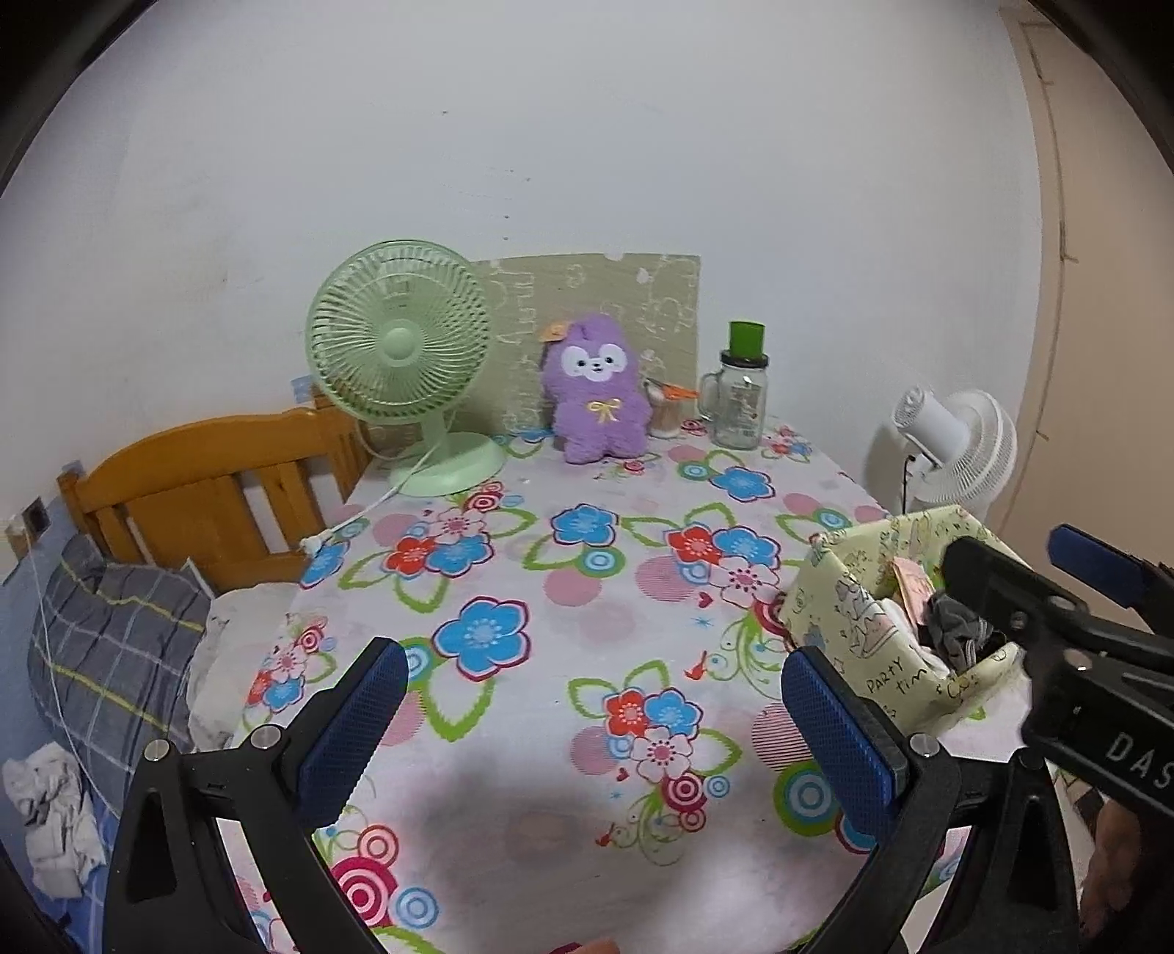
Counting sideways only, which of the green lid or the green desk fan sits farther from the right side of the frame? the green desk fan
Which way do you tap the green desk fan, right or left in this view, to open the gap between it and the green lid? left
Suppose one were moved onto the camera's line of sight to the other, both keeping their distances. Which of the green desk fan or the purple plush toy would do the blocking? the green desk fan
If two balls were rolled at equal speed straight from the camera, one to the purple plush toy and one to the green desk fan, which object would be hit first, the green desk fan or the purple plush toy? the green desk fan
